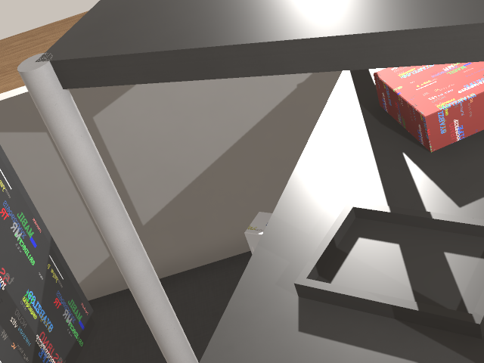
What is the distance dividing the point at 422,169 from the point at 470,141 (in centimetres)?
5.4

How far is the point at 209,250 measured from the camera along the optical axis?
107.6 cm

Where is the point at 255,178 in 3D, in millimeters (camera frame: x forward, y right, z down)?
(1018, 19, -5)

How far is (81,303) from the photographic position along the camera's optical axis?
0.880m

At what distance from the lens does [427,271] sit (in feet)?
1.843

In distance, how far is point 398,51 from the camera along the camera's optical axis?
0.319 m

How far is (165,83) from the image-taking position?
92.5 cm

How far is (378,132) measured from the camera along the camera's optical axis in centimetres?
72.9

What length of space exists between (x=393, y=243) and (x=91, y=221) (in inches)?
21.05

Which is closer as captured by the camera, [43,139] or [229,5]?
[229,5]

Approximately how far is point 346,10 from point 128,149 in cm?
65.6

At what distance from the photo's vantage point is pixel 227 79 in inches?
36.71

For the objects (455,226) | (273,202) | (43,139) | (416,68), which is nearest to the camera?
(455,226)

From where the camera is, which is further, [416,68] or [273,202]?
[273,202]

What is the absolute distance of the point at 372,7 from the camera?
33.8cm

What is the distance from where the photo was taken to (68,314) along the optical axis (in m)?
0.855

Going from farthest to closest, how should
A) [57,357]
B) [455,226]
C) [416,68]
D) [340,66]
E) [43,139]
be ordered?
[43,139], [57,357], [416,68], [455,226], [340,66]

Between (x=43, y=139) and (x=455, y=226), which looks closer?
(x=455, y=226)

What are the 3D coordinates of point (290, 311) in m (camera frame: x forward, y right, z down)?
(0.572, 0.036, 0.099)

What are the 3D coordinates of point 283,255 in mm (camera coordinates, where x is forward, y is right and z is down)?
(626, 35, 61)

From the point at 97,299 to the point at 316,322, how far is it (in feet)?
1.980

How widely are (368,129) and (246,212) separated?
1.131 feet

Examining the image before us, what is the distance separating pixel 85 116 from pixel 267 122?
0.753ft
